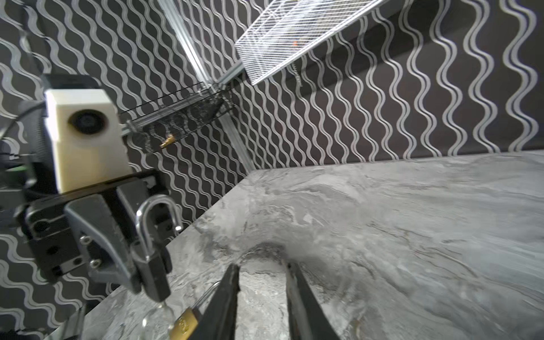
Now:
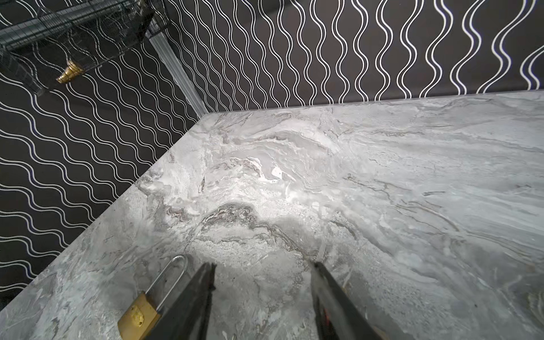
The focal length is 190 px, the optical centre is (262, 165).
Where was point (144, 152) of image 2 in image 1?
[202, 199]
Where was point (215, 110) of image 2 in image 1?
[261, 167]
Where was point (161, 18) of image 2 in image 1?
[228, 103]
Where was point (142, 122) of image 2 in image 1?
[205, 175]
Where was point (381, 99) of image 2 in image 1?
[410, 157]
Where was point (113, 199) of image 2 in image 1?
[175, 235]
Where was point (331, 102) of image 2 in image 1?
[362, 160]
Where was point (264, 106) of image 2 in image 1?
[303, 164]
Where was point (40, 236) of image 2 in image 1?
hidden
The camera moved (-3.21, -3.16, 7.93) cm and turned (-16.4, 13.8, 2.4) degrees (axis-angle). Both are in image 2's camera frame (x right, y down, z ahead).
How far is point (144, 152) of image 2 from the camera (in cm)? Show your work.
Match in image 1: (202, 199)
Lens distortion: small
Without the rotation = (202, 199) rotated by (16.4, -13.8, -2.4) degrees = (148, 148)
Disparity in x = 148 - 144 = 4 px, too small to triangulate
Depth: about 67.2 cm
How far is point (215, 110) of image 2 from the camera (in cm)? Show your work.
Match in image 1: (261, 167)
Lens distortion: small
Without the rotation = (261, 167) rotated by (16.4, -13.8, -2.4) degrees = (212, 111)
Disparity in x = 212 - 215 = -3 px, too small to triangulate
Depth: about 79.4 cm
